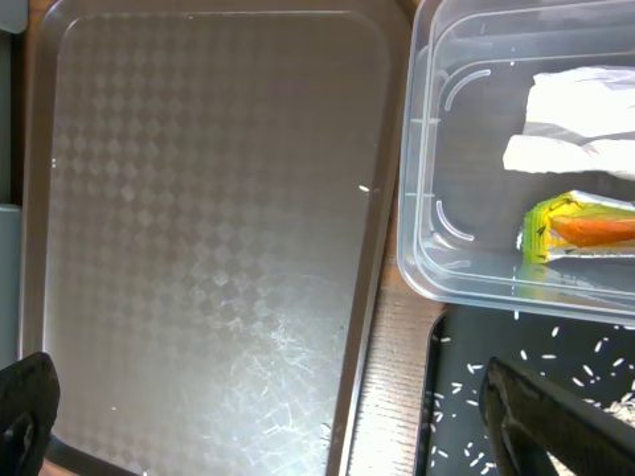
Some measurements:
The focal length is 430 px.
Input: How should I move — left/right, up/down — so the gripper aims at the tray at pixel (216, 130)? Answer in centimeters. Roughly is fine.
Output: 4cm to the left / 1cm up.
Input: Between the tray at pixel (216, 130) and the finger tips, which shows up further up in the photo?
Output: The tray at pixel (216, 130).
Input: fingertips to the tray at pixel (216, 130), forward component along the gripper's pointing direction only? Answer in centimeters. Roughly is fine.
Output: 25cm.
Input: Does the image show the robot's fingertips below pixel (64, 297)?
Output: Yes.
